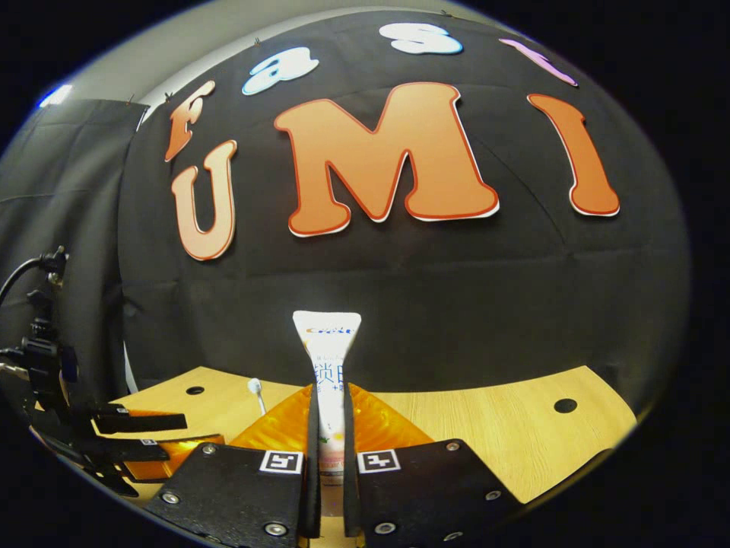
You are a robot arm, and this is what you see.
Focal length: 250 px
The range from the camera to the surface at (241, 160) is 468 mm.
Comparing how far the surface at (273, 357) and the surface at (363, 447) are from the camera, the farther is the surface at (273, 357).
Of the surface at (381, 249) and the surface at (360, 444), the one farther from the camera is the surface at (381, 249).
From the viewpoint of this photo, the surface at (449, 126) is 349 mm away.
